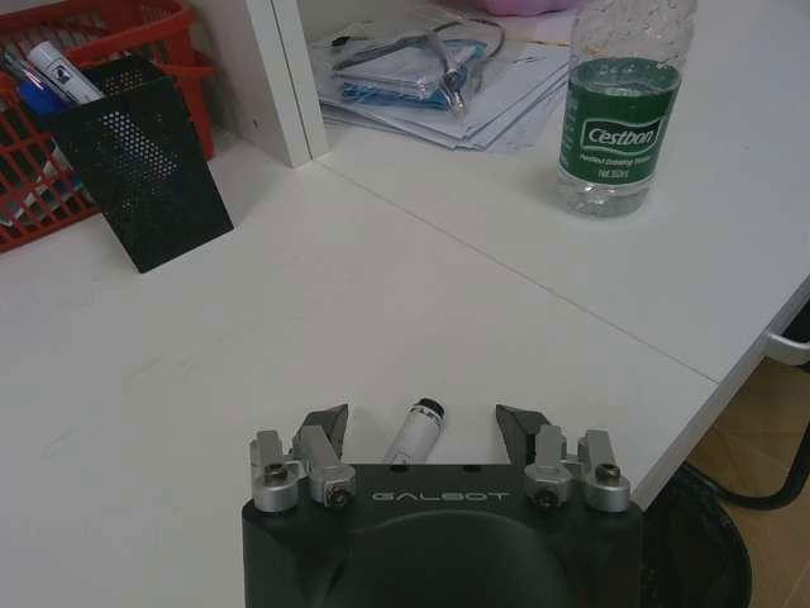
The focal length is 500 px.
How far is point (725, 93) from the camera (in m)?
0.428
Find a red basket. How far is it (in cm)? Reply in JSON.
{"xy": [43, 199], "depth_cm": 37.0}
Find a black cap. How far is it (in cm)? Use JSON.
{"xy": [425, 402], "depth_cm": 22.5}
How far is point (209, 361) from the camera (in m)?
0.274
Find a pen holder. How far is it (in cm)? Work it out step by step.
Location: (130, 145)
Edge pixels: (91, 69), (186, 251)
Size in pixels = √((186 - 91)² + (251 - 69)²) = 205 px
Physical size ≈ 13.0 cm
Distance = focal length × physical size / size in pixels = 500 × 13.0 / 205 = 31.7 cm
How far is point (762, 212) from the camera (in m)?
0.309
